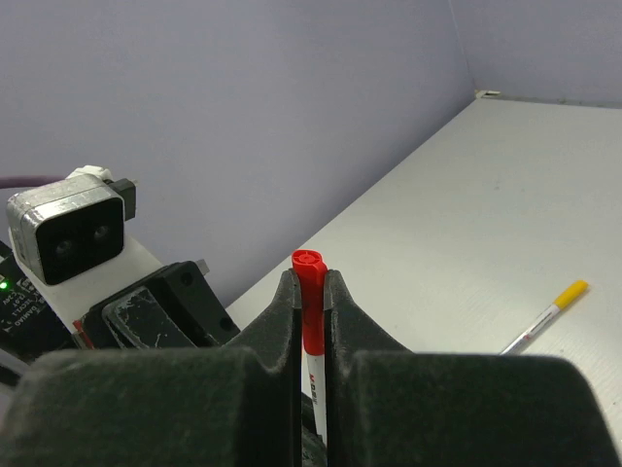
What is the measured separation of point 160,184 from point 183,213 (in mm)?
62

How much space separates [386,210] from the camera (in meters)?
0.690

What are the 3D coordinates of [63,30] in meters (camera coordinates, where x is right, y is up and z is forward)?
(-0.332, 0.272, 0.494)

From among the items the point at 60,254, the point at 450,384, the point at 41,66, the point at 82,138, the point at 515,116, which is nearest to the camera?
the point at 450,384

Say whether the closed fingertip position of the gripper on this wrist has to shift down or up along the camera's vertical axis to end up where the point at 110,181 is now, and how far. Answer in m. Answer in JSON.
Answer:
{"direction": "up", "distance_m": 0.045}

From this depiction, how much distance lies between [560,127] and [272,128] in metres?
0.478

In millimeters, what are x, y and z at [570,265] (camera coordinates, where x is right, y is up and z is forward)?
(295, -31, 440)

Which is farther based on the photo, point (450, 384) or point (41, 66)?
point (41, 66)

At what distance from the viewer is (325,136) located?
719mm

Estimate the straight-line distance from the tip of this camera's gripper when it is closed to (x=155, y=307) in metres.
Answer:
0.085

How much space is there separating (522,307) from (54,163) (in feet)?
2.132

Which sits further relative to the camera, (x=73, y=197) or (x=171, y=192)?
(x=171, y=192)

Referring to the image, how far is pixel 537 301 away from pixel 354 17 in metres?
0.545

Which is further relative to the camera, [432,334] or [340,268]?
[340,268]

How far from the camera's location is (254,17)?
59.1cm

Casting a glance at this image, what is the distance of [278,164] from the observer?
0.698m

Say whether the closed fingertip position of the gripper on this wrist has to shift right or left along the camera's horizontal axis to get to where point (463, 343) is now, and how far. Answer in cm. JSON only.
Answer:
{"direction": "right", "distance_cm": 16.9}

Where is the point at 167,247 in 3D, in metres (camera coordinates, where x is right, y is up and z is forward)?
(-0.261, -0.015, 0.663)

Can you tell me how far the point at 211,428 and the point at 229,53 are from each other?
2.146 feet

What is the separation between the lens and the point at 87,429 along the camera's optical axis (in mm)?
31

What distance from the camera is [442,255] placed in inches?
21.57

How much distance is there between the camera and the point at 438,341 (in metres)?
0.455

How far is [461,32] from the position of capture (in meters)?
0.771

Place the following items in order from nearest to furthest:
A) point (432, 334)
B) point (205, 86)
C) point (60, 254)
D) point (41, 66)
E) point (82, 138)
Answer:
point (60, 254) → point (432, 334) → point (41, 66) → point (82, 138) → point (205, 86)

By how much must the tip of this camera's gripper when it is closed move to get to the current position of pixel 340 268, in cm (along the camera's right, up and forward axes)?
(4.0, -3.3, 48.8)

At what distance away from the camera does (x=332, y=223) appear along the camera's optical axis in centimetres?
74.6

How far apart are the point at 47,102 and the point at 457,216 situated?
608 millimetres
